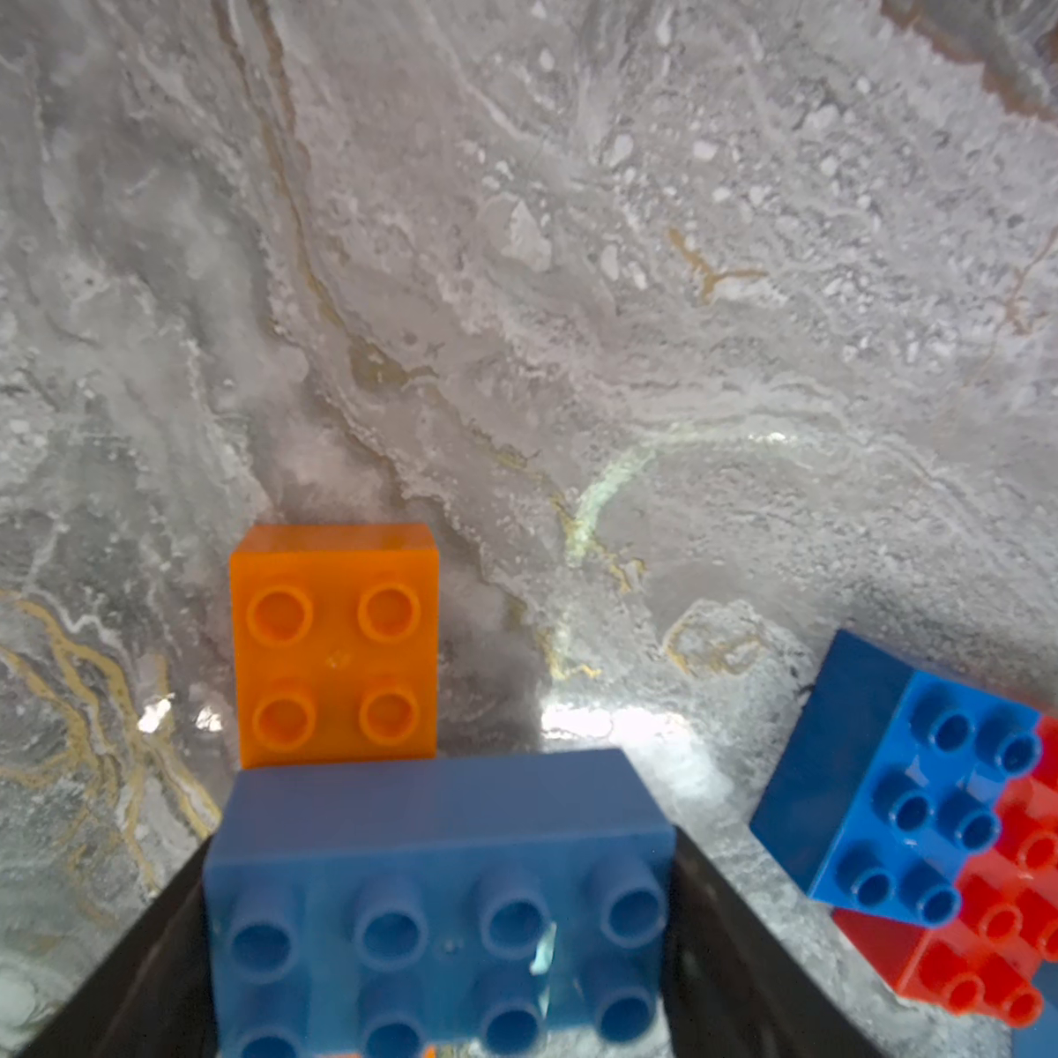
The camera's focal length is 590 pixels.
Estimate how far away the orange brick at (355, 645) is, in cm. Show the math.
Actual size ≈ 3.1 cm
Edge pixels: (233, 646), (437, 645)
Size in pixels = √((437 - 233)² + (646 - 645)²) = 204 px
Distance from the camera = focal length · actual size / size in pixels = 590 · 3.1 / 204 = 9.0 cm
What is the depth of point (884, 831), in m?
0.116
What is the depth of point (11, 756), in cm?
11.0
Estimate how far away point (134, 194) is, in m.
0.094
